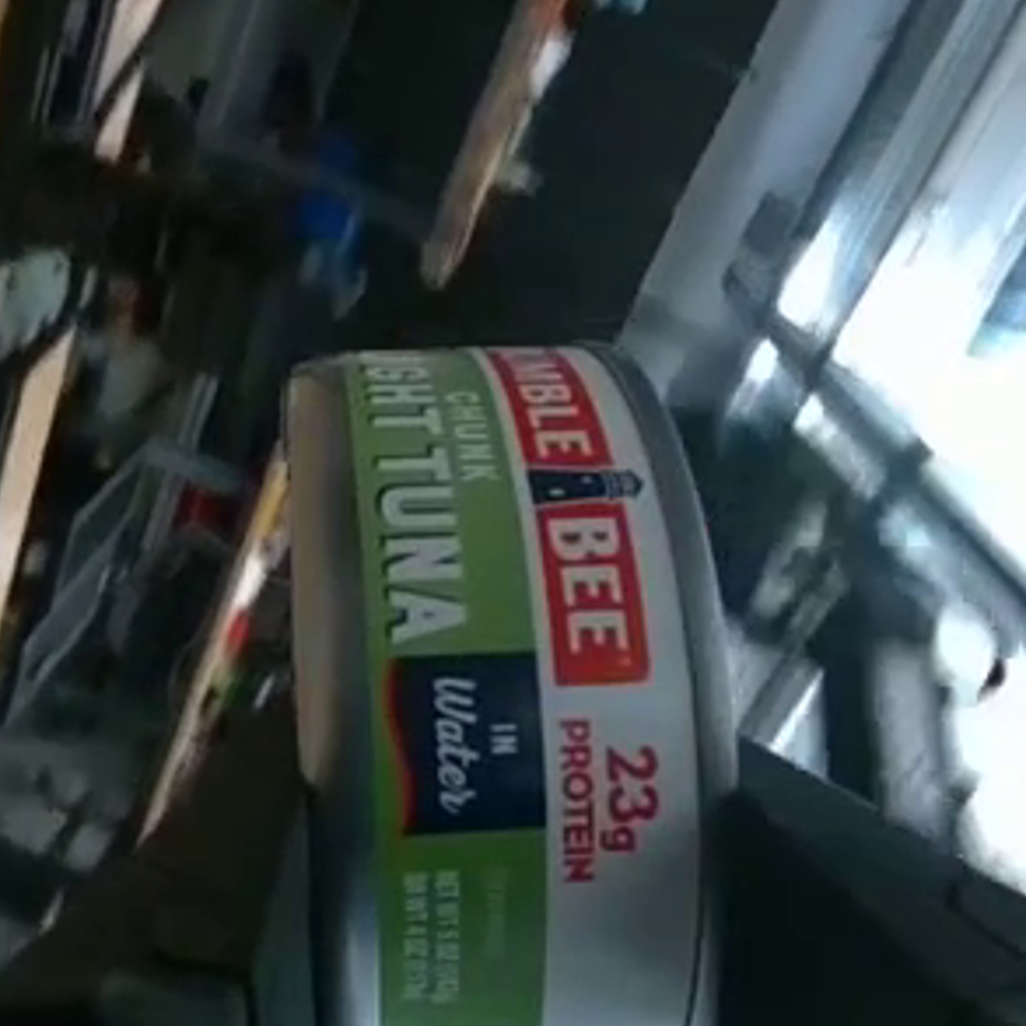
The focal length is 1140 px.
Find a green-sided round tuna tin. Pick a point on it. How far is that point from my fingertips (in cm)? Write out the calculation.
Where the fingertips would meet: pixel (519, 763), depth ≈ 10.9 cm
Green-sided round tuna tin: pixel (502, 744), depth ≈ 8.7 cm
Ahead = object depth - fingertip depth = 8.7 - 10.9 = -2.2 cm
Right of the fingertips ≈ -0.3 cm
Down from the fingertips ≈ -0.5 cm
Distance = √(ahead² + right² + down²) = √((-2.2)² + (-0.3)² + (-0.5)²) = 2.3 cm
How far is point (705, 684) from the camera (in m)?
0.089
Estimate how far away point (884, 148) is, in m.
3.982
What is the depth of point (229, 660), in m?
3.634
